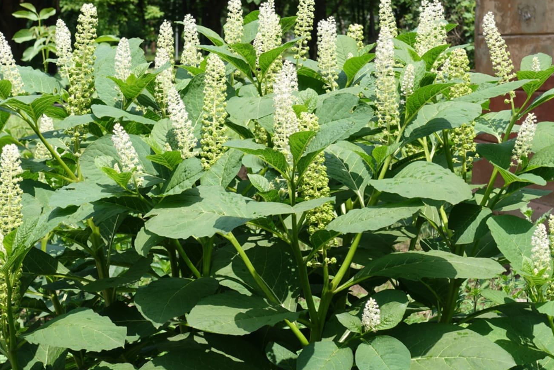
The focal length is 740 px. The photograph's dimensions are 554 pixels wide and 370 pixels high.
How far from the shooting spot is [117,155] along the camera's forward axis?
1.91 metres

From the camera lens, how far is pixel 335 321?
1829mm

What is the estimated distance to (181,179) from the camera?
1.68 meters

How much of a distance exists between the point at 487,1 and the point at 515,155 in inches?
194

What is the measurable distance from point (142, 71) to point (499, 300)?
1259 mm

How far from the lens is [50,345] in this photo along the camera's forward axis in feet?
6.03

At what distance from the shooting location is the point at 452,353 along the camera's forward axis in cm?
162

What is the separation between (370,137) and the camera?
238 cm

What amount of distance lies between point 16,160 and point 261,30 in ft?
2.72

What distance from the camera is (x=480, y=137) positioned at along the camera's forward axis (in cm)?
631

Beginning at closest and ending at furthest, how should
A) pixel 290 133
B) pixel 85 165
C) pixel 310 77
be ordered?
1. pixel 290 133
2. pixel 85 165
3. pixel 310 77

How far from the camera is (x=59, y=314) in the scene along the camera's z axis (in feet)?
7.29

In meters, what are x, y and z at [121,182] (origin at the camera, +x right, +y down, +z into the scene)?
(-0.34, -0.01, 1.63)

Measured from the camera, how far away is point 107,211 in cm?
177

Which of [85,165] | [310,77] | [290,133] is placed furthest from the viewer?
[310,77]

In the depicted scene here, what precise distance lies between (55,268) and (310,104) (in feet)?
2.84

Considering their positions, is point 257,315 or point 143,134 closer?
point 257,315

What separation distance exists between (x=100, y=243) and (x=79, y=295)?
44 cm

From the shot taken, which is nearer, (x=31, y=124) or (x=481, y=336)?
(x=481, y=336)

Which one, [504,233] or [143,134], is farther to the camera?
[143,134]

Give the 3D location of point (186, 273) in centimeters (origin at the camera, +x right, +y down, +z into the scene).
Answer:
(-27, 26, 220)

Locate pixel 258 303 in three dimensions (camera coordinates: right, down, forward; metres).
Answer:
(-0.04, 0.27, 1.70)

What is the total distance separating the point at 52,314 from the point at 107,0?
23.5 m
